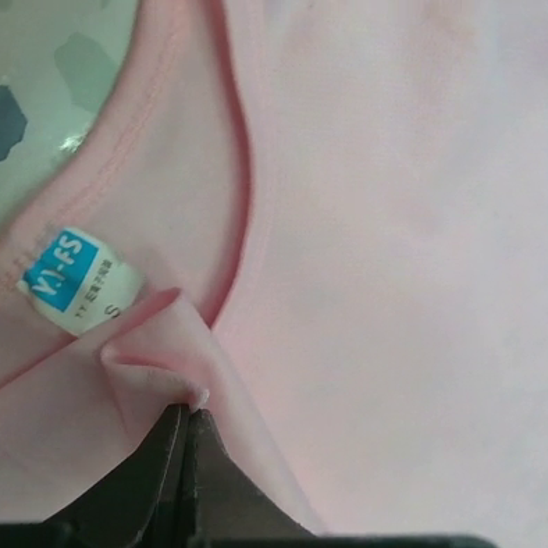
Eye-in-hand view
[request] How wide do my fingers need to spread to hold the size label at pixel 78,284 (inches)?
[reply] The span of the size label at pixel 78,284 from edge to edge is 1.0 in.
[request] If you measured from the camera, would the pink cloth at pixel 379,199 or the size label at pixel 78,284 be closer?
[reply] Of the two, the pink cloth at pixel 379,199 and the size label at pixel 78,284, the one nearest the camera is the size label.
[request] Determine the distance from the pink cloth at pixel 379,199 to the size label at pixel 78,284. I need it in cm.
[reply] The distance from the pink cloth at pixel 379,199 to the size label at pixel 78,284 is 10.5 cm.
